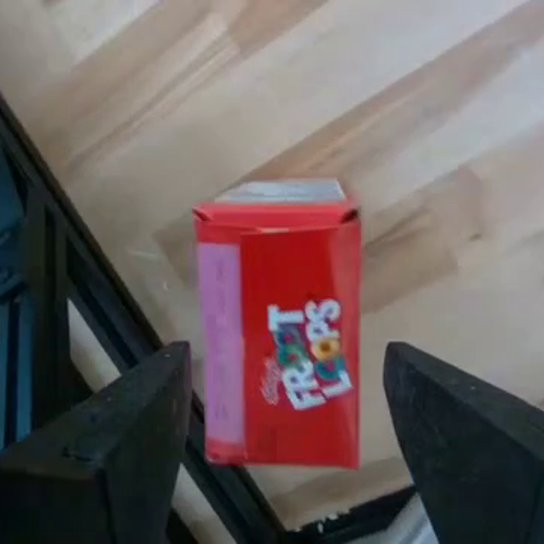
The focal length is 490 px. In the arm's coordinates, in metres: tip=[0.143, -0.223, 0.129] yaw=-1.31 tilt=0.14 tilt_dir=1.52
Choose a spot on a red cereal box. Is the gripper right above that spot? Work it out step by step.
Red cereal box: pixel (278, 228)
Where the gripper would land: (292, 336)
Gap right in the picture ≈ -0.004 m
Gap up in the picture ≈ 0.027 m
Picture right, in the arm's axes = (cos(yaw), sin(yaw)) = (cos(-1.31), sin(-1.31)) = (0.258, -0.966)
Picture up, in the arm's axes = (-sin(yaw), cos(yaw)) = (0.966, 0.258)
Move = gap right * picture right + gap up * picture up = -0.004 * (0.258, -0.966) + 0.027 * (0.966, 0.258) = (0.025, 0.011) m
New position = tip + move = (0.143, -0.223) + (0.025, 0.011) = (0.168, -0.212) m
Length of the move = sqrt(0.025^2 + 0.011^2) = 0.027 m
Lined up (within 0.02 m)? 0.027 >= 0.02, so no
